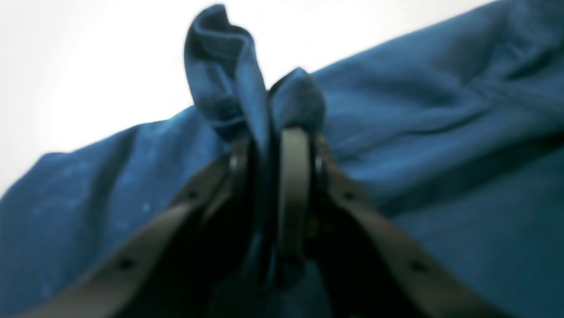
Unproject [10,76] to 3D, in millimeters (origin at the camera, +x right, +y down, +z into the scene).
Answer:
(-180, -55, 198)

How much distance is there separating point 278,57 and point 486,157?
119mm

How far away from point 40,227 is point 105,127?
0.066 meters

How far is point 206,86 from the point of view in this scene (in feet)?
0.422

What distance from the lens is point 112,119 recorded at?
0.181 metres

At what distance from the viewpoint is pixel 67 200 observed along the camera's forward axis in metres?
0.139

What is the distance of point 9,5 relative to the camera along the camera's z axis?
0.220 m

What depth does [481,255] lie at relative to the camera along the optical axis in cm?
12.4

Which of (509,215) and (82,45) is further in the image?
(82,45)

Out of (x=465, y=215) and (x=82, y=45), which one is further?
(x=82, y=45)

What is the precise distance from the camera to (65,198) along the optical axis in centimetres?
13.9

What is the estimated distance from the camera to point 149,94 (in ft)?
0.607

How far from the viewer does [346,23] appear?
0.188 m

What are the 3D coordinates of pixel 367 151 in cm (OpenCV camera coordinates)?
(3.8, -0.3, 13.9)

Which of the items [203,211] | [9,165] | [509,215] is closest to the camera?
[203,211]

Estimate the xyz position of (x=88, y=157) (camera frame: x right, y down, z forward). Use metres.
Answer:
(-0.094, -0.001, 0.146)

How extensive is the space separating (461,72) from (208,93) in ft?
0.386

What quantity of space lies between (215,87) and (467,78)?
11.7 centimetres

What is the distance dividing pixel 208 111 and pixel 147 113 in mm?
72

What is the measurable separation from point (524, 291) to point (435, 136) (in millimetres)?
69

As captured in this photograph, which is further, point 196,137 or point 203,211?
point 196,137

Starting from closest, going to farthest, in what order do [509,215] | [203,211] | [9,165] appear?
[203,211] < [509,215] < [9,165]

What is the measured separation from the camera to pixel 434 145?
5.31 inches
